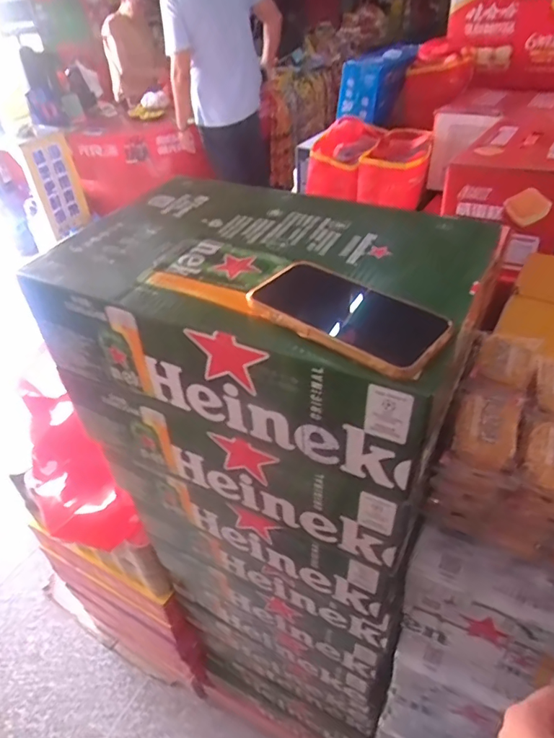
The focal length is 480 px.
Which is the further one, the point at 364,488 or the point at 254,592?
the point at 254,592

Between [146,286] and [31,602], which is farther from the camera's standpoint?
[31,602]

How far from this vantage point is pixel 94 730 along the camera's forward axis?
1.299m

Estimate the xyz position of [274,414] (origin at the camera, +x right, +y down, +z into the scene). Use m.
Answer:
(-0.002, 0.037, 0.402)

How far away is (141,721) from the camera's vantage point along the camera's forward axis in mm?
1306

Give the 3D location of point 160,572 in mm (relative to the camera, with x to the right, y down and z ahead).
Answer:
(-218, 382, 909)

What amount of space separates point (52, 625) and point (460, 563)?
1434mm

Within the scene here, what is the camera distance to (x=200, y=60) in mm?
2462

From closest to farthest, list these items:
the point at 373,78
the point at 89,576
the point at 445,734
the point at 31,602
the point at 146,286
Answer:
the point at 146,286
the point at 445,734
the point at 89,576
the point at 373,78
the point at 31,602

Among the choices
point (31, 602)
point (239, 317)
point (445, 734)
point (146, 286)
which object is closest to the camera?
point (239, 317)

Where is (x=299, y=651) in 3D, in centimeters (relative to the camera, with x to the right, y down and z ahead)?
(3.7, 45.5, 78.0)

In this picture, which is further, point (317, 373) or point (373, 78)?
point (373, 78)

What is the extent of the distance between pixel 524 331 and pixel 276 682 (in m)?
0.845

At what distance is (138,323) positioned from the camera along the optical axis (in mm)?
418

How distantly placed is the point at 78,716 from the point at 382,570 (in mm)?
1311

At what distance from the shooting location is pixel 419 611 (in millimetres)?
574

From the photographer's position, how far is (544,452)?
0.442m

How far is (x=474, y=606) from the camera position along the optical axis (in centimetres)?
51.1

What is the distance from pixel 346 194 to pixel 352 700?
103.1 centimetres

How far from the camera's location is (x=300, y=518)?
482 mm

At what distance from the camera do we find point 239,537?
587mm

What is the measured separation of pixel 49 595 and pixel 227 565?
3.827ft

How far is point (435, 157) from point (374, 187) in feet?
0.597
